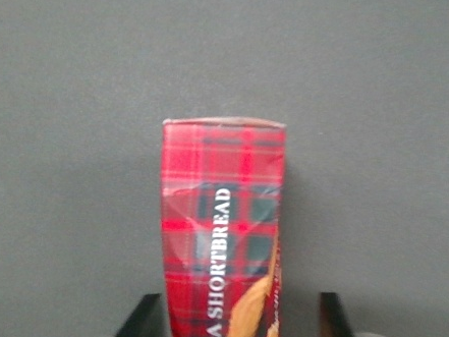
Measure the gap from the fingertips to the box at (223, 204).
6.2 cm
